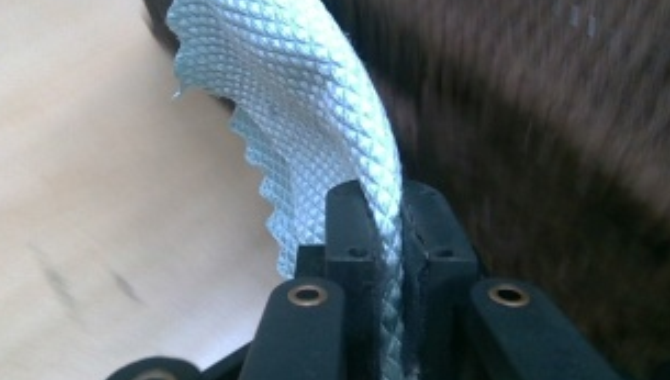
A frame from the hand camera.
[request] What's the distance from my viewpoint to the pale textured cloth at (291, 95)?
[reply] Approximately 4.6 in.
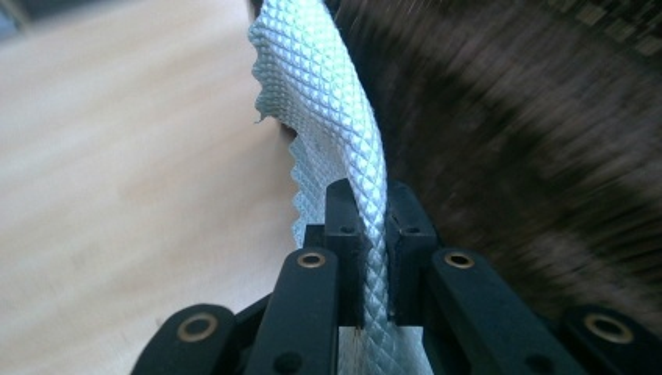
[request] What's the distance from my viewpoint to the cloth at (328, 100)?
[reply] Approximately 3.7 in.
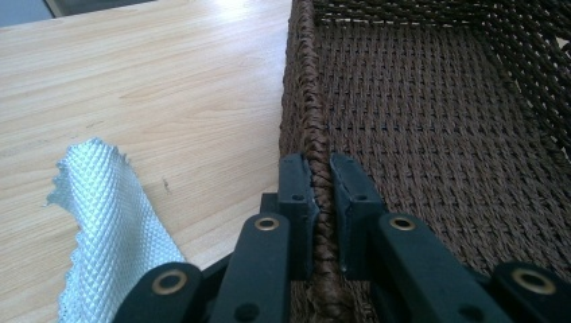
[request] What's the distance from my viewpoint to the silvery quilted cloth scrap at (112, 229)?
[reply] Approximately 6.0 in.
